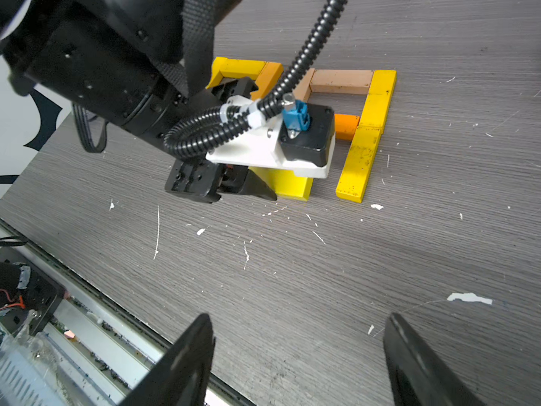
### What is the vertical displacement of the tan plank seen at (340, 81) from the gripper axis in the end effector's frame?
Approximately 1.6 inches up.

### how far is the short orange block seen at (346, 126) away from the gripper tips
About 10.1 inches.

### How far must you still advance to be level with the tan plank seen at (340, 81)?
12.2 inches in the pointing direction.

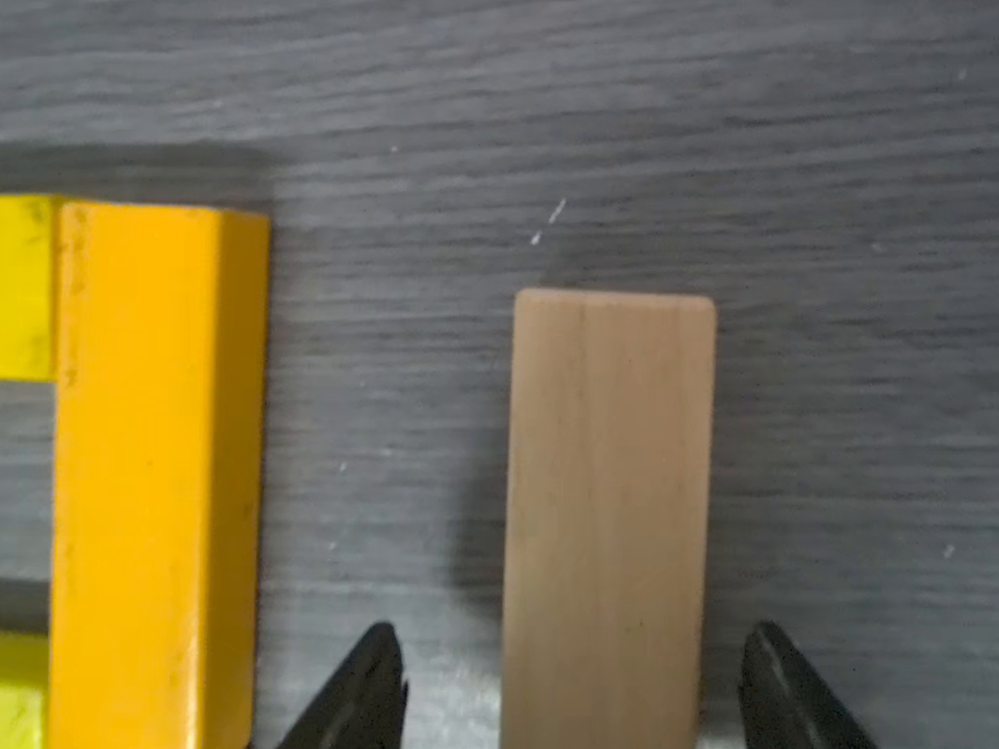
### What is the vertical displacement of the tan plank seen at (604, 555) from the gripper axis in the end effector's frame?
Approximately 0.7 inches up.

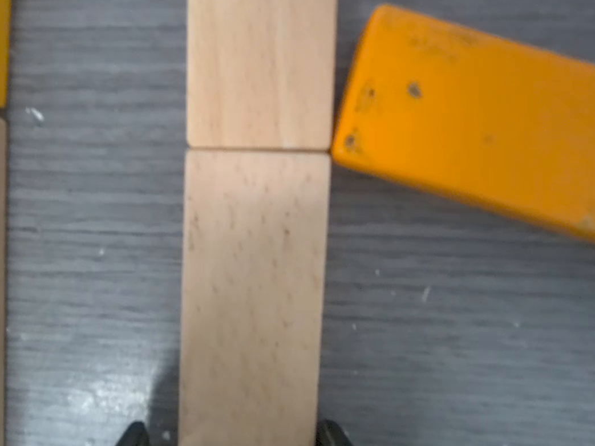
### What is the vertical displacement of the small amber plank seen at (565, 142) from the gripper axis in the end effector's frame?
Approximately 2.7 inches up.

